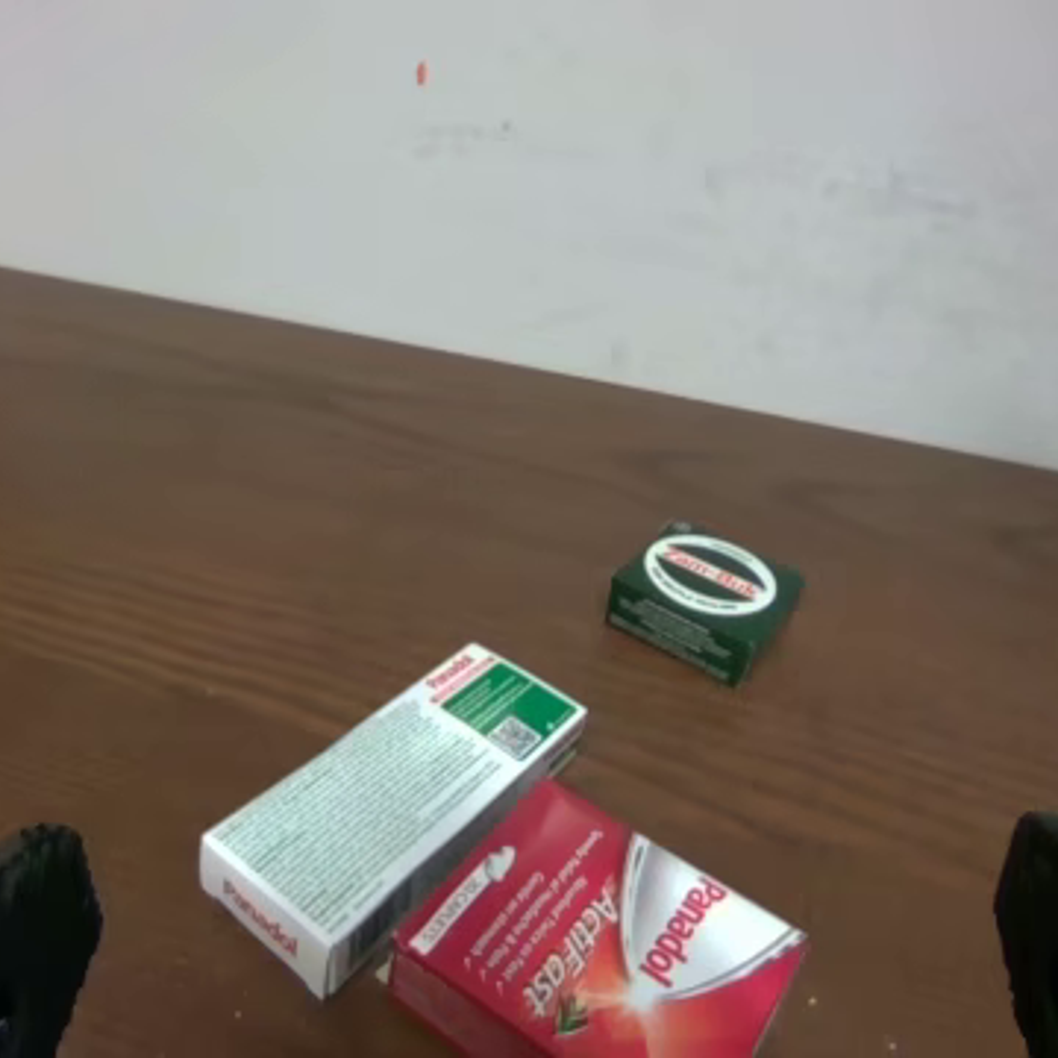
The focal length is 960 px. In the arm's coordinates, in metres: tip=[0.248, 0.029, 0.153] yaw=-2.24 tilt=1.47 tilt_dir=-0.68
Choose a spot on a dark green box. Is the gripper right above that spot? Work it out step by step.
Dark green box: pixel (703, 601)
Going straight down, the gripper lands: below the image
Offset right in the image ≈ 0.091 m
Offset up in the image ≈ 0.248 m
Image right, in the arm's axes = (cos(yaw), sin(yaw)) = (cos(-2.24), sin(-2.24)) = (-0.620, -0.784)
Image up, in the arm's axes = (-sin(yaw), cos(yaw)) = (0.784, -0.620)
Move = offset right × image right + offset up × image up = 0.091 × (-0.620, -0.784) + 0.248 × (0.784, -0.620) = (0.138, -0.225) m
Target = tip + move = (0.248, 0.029) + (0.138, -0.225) = (0.386, -0.196) m
Length of the move = √(0.138² + (-0.225)²) = 0.264 m
Lined up (within 0.02 m)? 0.264 ≥ 0.02, so no
